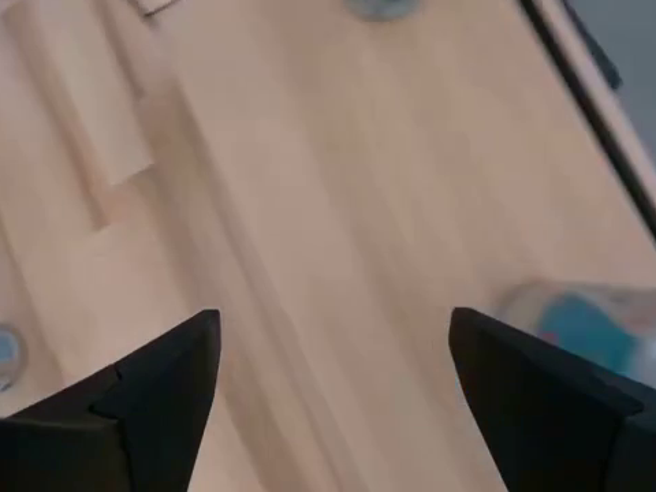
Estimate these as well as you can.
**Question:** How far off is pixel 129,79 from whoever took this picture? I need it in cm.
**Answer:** 33.0

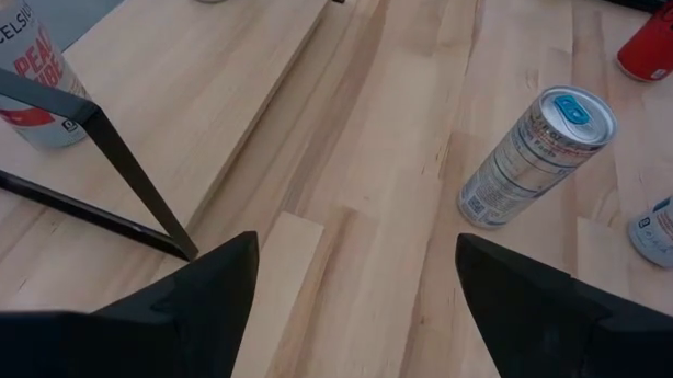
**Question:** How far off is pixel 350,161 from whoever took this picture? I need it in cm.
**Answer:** 36.3

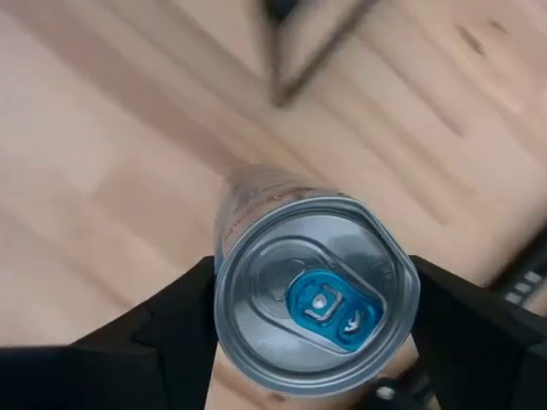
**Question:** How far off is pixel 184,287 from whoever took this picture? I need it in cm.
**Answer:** 8.3

